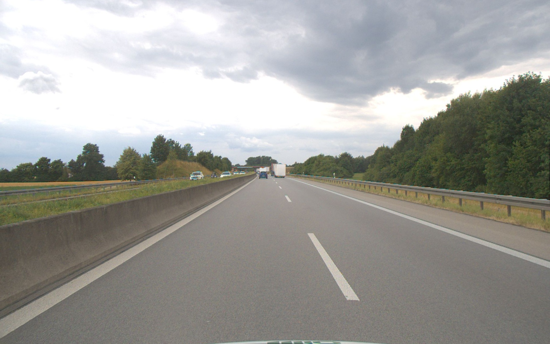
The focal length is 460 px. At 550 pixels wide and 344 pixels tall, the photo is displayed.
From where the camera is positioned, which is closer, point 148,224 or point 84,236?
point 84,236

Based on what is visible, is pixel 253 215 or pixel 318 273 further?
pixel 253 215

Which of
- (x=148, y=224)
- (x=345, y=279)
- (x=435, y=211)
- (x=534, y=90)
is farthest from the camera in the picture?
(x=534, y=90)

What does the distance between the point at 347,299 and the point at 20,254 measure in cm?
405

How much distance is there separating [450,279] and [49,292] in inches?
210

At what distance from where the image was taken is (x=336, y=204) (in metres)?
20.8

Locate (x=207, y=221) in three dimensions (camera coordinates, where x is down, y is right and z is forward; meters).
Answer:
(1.49, -2.18, 13.95)

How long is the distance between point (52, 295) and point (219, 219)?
9.00 metres

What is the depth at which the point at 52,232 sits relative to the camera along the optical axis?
6.67 metres

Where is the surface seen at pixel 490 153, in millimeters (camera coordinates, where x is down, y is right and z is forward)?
(-1915, 26912, 59083)

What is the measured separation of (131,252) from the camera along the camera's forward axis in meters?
8.51

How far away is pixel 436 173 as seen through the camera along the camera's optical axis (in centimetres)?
7862

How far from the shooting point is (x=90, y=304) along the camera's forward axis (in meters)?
5.31

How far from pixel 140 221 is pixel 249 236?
2.58 meters

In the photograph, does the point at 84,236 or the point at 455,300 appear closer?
the point at 455,300

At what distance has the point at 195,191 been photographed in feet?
63.5

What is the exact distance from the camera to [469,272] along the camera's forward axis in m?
6.91

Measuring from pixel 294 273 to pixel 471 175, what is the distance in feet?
226

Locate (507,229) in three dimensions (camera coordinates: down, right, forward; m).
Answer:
(1.52, 6.00, 12.16)

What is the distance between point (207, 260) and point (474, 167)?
68.1 meters

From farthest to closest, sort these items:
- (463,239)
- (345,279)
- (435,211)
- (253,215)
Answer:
1. (435,211)
2. (253,215)
3. (463,239)
4. (345,279)

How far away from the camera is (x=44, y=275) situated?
6.06 m

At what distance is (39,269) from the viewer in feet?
19.6
